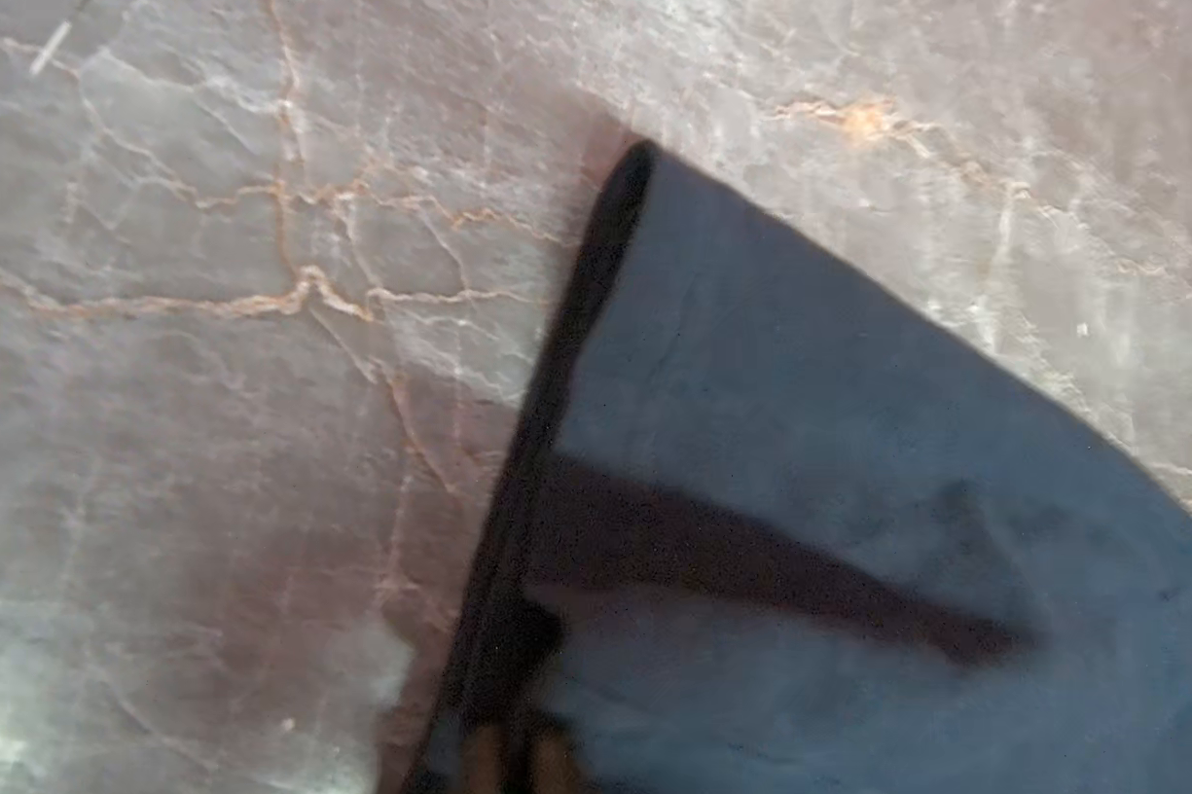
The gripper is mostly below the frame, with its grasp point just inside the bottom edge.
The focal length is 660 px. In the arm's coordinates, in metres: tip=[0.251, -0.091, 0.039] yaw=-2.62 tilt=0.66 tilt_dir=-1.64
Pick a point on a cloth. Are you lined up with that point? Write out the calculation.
Cloth: pixel (1163, 742)
Where the gripper would land if lowered straight down: (442, 686)
Gap right in the image ≈ 0.238 m
Gap up in the image ≈ -0.049 m
Image right, in the arm's axes = (cos(yaw), sin(yaw)) = (cos(-2.62), sin(-2.62)) = (-0.867, -0.498)
Image up, in the arm's axes = (-sin(yaw), cos(yaw)) = (0.498, -0.867)
Move = gap right × image right + gap up × image up = 0.238 × (-0.867, -0.498) + (-0.049) × (0.498, -0.867) = (-0.231, -0.076) m
Goal = tip + move = (0.251, -0.091) + (-0.231, -0.076) = (0.020, -0.167) m
Length of the move = √((-0.231)² + (-0.076)²) = 0.243 m
Lined up (within 0.02 m)? 0.243 ≥ 0.02, so no
